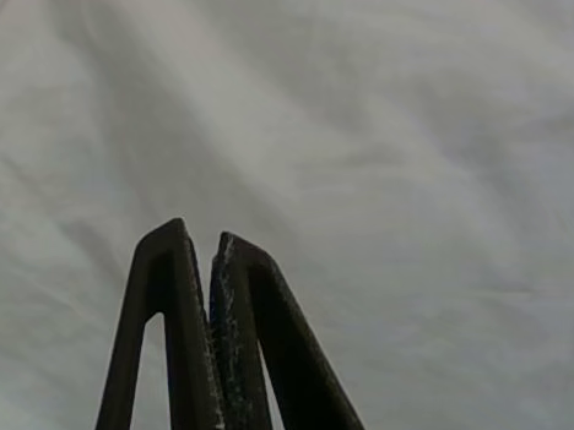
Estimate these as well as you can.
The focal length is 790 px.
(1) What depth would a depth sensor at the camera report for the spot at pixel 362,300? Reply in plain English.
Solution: About 299 millimetres.
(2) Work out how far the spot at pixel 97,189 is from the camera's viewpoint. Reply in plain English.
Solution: It's about 301 millimetres away.
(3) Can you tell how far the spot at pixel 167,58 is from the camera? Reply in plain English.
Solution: That's 309 millimetres.
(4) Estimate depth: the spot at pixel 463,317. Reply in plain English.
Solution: Close to 305 millimetres.
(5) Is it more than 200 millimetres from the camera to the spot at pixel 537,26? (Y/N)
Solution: Y
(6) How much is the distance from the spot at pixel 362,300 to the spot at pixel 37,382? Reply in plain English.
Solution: My estimate is 130 millimetres.
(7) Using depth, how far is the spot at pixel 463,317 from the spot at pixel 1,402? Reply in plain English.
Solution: ~180 millimetres
